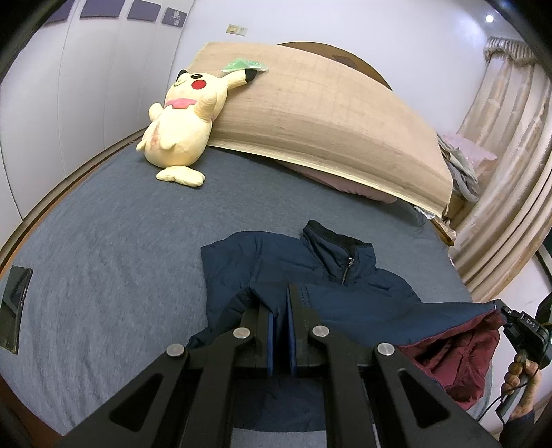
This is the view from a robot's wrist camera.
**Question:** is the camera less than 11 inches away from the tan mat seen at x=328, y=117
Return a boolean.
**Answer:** False

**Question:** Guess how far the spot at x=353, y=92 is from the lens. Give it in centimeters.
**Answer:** Roughly 56.1 centimeters

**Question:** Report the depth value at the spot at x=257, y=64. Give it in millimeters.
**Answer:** Roughly 470 millimeters

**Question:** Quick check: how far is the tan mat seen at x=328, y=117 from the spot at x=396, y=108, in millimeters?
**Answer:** Roughly 351 millimeters

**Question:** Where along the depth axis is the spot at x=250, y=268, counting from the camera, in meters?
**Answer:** Roughly 0.329 meters

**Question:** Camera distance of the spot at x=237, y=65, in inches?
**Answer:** Roughly 17.8 inches

